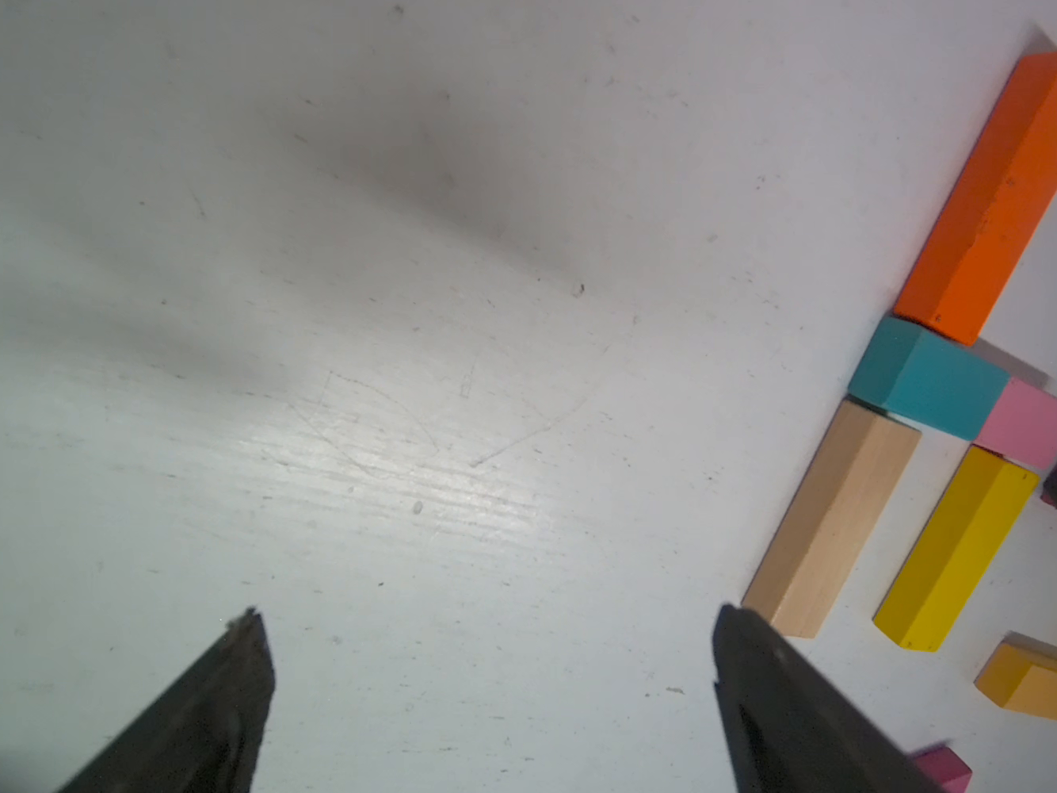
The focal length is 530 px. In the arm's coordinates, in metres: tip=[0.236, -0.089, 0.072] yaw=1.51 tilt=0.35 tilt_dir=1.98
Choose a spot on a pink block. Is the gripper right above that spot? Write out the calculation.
Pink block: at (1030, 423)
Going straight down, the gripper lands at: (436, 455)
Gap right in the image ≈ 0.241 m
Gap up in the image ≈ -0.022 m (measured in the arm's xy plane; from this camera angle, the point appears above the landing spot)
Image right, in the arm's axes = (cos(yaw), sin(yaw)) = (cos(1.51), sin(1.51)) = (0.061, 0.998)
Image up, in the arm's axes = (-sin(yaw), cos(yaw)) = (-0.998, 0.061)
Move = gap right · image right + gap up · image up = 0.241 · (0.061, 0.998) + (-0.022) · (-0.998, 0.061) = (0.037, 0.239) m
Goal = tip + move = (0.236, -0.089) + (0.037, 0.239) = (0.273, 0.150) m
Length of the move = √(0.037² + 0.239²) = 0.242 m
Lined up (within 0.02 m)? 0.242 ≥ 0.02, so no
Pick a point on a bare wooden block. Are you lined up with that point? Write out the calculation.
Bare wooden block: at (867, 446)
Going straight down, the gripper lands at: (436, 455)
Gap right in the image ≈ 0.151 m
Gap up in the image ≈ -0.017 m
Image right, in the arm's axes = (cos(yaw), sin(yaw)) = (cos(1.51), sin(1.51)) = (0.061, 0.998)
Image up, in the arm's axes = (-sin(yaw), cos(yaw)) = (-0.998, 0.061)
Move = gap right · image right + gap up · image up = 0.151 · (0.061, 0.998) + (-0.017) · (-0.998, 0.061) = (0.026, 0.150) m
Goal = tip + move = (0.236, -0.089) + (0.026, 0.150) = (0.262, 0.061) m
Length of the move = √(0.026² + 0.150²) = 0.152 m
Lined up (within 0.02 m)? 0.152 ≥ 0.02, so no
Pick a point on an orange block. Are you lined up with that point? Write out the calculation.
Orange block: at (1051, 99)
Going straight down, the gripper lands at: (436, 455)
Gap right in the image ≈ 0.197 m
Gap up in the image ≈ 0.091 m
Image right, in the arm's axes = (cos(yaw), sin(yaw)) = (cos(1.51), sin(1.51)) = (0.061, 0.998)
Image up, in the arm's axes = (-sin(yaw), cos(yaw)) = (-0.998, 0.061)
Move = gap right · image right + gap up · image up = 0.197 · (0.061, 0.998) + 0.091 · (-0.998, 0.061) = (-0.079, 0.202) m
Goal = tip + move = (0.236, -0.089) + (-0.079, 0.202) = (0.157, 0.113) m
Length of the move = √((-0.079)² + 0.202²) = 0.217 m
Lined up (within 0.02 m)? 0.217 ≥ 0.02, so no
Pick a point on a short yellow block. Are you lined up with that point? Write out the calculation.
Short yellow block: at (982, 499)
Going straight down, the gripper lands at: (436, 455)
Gap right in the image ≈ 0.229 m
Gap up in the image ≈ -0.054 m
Image right, in the arm's axes = (cos(yaw), sin(yaw)) = (cos(1.51), sin(1.51)) = (0.061, 0.998)
Image up, in the arm's axes = (-sin(yaw), cos(yaw)) = (-0.998, 0.061)
Move = gap right · image right + gap up · image up = 0.229 · (0.061, 0.998) + (-0.054) · (-0.998, 0.061) = (0.068, 0.225) m
Goal = tip + move = (0.236, -0.089) + (0.068, 0.225) = (0.304, 0.136) m
Length of the move = √(0.068² + 0.225²) = 0.235 m
Lined up (within 0.02 m)? 0.235 ≥ 0.02, so no
